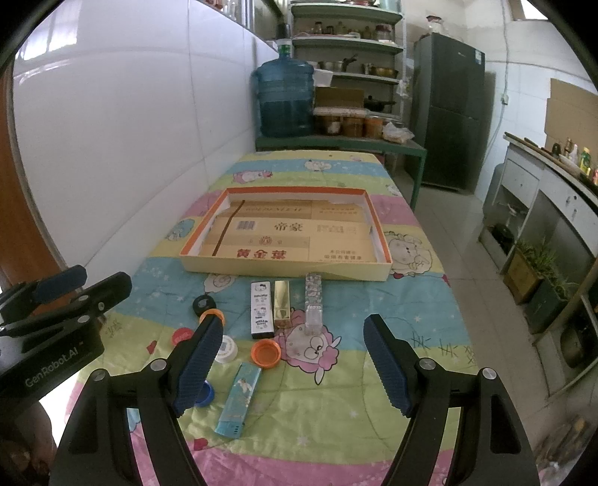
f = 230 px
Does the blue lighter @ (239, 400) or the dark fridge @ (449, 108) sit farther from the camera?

Farther: the dark fridge

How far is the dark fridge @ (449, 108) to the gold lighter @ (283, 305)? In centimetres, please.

The distance is about 214.2 cm.

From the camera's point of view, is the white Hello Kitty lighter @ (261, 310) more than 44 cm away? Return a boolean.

false

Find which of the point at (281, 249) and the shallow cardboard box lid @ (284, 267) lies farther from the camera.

That would be the point at (281, 249).

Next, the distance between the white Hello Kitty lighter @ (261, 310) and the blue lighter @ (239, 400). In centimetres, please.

Around 10.9 cm, point to point.

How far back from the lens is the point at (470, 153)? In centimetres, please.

About 154.6 cm from the camera.

